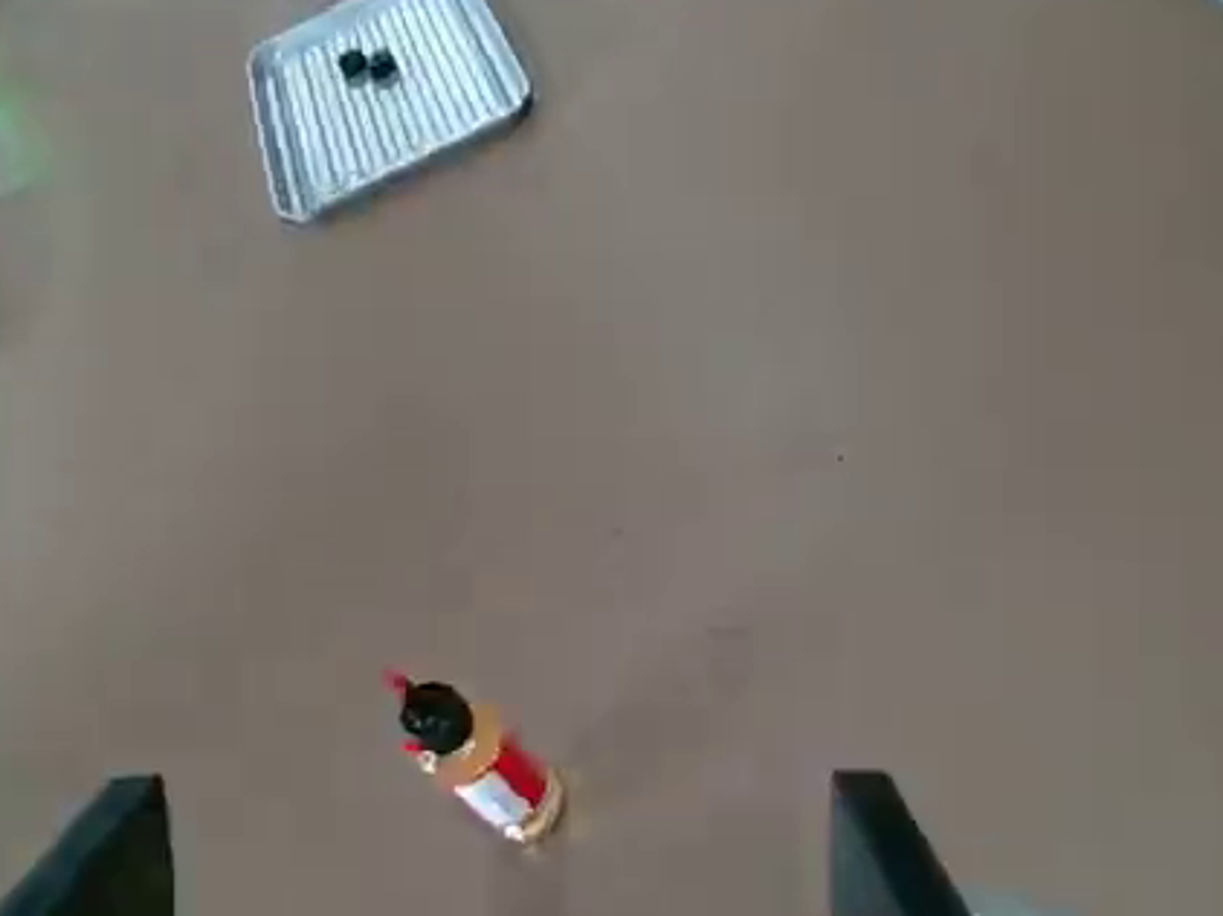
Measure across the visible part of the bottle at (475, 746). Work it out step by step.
True size ~ 3.2 cm
Edges: (442, 785), (499, 720)
Size in the image = sqrt((499 - 442)**2 + (785 - 720)**2) = 86 px
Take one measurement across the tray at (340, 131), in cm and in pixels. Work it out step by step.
True size ~ 20.0 cm
Edges: (262, 140), (500, 27)
Size in the image = sqrt((500 - 262)**2 + (140 - 27)**2) = 263 px
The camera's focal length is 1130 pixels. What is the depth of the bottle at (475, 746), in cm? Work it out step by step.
Distance = focal length * true size / size in the image = 1130 * 3.2 / 86 = 42.0 cm
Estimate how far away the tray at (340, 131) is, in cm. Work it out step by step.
Distance = focal length * true size / size in the image = 1130 * 20.0 / 263 = 85.9 cm
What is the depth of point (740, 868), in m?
0.43
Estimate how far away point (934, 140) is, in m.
0.64
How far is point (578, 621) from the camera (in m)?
0.52
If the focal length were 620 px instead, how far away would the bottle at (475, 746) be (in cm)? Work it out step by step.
Distance = focal length * true size / size in the image = 620 * 3.2 / 86 = 23.1 cm
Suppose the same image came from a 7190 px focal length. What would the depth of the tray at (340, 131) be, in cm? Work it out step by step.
Distance = focal length * true size / size in the image = 7190 * 20.0 / 263 = 546.8 cm
